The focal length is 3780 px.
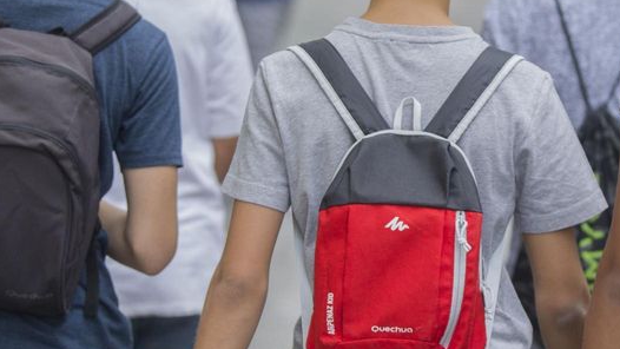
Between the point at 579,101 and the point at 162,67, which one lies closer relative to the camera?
the point at 162,67

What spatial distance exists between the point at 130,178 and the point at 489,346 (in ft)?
3.29

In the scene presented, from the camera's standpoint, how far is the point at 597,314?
6.05 meters

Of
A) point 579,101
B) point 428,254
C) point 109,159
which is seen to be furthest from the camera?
point 579,101

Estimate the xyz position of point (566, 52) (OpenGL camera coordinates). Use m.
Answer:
(0.55, 0.26, -8.10)

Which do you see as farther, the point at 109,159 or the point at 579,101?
the point at 579,101

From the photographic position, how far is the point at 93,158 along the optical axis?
636cm

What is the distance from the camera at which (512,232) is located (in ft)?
28.5

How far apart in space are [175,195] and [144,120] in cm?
20

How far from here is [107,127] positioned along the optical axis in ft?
21.7

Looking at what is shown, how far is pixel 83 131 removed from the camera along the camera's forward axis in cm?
628

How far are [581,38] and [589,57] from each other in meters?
0.05

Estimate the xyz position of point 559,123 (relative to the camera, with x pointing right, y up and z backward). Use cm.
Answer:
(40, 8, -608)

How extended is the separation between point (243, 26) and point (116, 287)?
36.0 ft

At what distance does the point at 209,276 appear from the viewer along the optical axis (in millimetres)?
8529

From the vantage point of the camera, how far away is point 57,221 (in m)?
6.23

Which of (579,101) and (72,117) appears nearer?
(72,117)

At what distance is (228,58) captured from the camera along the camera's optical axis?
853cm

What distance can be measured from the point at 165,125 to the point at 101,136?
16 cm

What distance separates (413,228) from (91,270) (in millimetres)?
1100

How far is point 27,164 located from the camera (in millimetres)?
6158

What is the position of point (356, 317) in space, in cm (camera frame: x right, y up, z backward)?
(7, -22, -572)

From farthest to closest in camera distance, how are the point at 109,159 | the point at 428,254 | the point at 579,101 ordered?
the point at 579,101
the point at 109,159
the point at 428,254
